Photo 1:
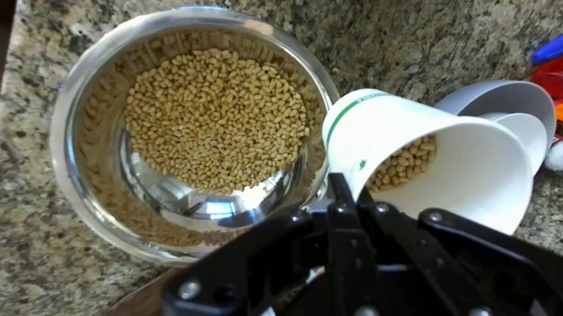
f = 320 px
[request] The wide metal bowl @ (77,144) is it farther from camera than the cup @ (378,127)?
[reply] Yes
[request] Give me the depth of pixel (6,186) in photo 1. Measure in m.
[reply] 0.318 metres
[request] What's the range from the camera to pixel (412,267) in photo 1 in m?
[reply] 0.090 metres
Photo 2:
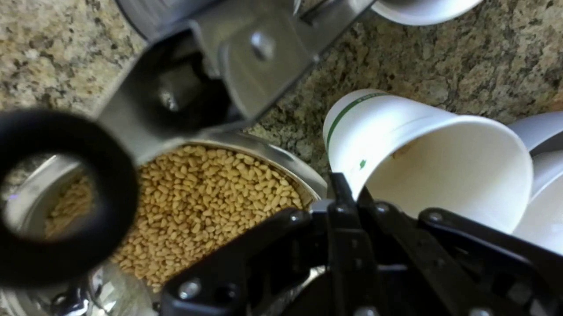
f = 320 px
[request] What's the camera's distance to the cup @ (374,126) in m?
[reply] 0.160 metres
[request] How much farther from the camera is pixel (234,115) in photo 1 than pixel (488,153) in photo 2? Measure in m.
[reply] 0.159 metres
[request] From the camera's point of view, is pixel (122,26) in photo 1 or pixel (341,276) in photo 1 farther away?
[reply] Pixel (122,26) in photo 1
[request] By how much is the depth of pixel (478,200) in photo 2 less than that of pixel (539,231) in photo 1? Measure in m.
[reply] 0.263 metres
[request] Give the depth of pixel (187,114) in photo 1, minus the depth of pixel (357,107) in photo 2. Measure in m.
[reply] 0.123 metres
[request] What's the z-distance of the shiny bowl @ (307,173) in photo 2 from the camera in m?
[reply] 0.209 metres
